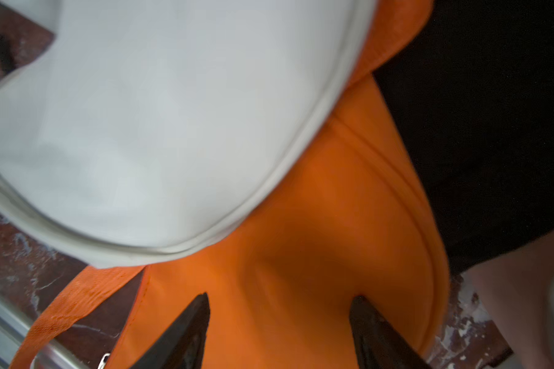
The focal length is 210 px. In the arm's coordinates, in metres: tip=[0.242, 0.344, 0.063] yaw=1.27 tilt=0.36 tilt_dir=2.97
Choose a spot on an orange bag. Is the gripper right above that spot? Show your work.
Orange bag: pixel (283, 292)
Where the gripper would land: (280, 291)
Error right in the picture ≈ 0.001 m
Error up in the picture ≈ -0.001 m
Picture right, in the arm's axes = (cos(yaw), sin(yaw)) = (cos(1.27), sin(1.27)) = (0.296, 0.955)
Picture up, in the arm's axes = (-sin(yaw), cos(yaw)) = (-0.955, 0.296)
Move = error right × picture right + error up × picture up = 0.001 × (0.296, 0.955) + (-0.001) × (-0.955, 0.296) = (0.001, 0.001) m
Goal = tip + move = (0.242, 0.344) + (0.001, 0.001) = (0.243, 0.345) m
Length of the move = √(0.001² + 0.001²) = 0.001 m
Lined up (within 0.02 m)? 0.001 < 0.02, so yes
